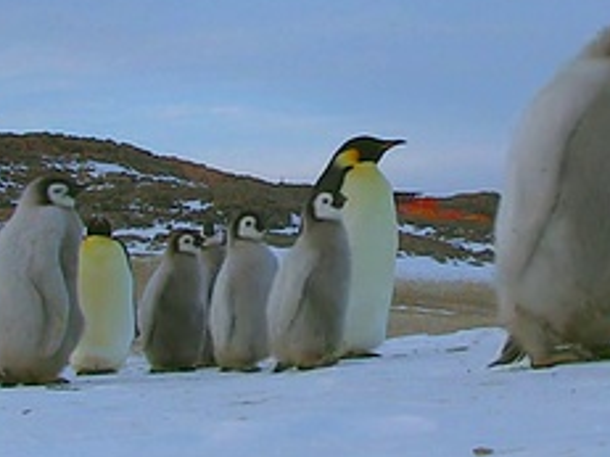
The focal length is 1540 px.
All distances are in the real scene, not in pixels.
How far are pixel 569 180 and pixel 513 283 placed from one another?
1.32ft

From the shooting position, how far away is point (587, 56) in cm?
535

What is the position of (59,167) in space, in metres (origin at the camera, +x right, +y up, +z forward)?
(-5.35, 1.33, 33.99)

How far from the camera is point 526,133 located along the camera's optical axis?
515 cm

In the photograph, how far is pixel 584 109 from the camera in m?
5.00

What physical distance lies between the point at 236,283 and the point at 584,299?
408 cm

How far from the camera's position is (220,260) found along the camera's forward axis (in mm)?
10995

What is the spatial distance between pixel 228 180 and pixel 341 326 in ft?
93.9

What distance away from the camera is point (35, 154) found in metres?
34.0

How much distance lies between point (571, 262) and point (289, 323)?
3034 millimetres

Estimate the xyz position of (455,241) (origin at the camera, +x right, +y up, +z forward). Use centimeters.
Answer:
(260, -23, 2650)

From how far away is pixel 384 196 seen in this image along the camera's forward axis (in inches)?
382

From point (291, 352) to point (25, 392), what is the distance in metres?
1.74

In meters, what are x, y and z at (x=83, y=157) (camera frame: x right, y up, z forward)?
(-5.07, 1.64, 35.62)

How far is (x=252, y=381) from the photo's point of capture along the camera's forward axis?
633cm

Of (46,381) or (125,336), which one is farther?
(125,336)

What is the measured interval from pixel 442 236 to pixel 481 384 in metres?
23.2

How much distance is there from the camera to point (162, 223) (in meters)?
23.8

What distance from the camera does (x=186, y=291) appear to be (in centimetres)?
965

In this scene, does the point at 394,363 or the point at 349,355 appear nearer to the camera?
the point at 394,363
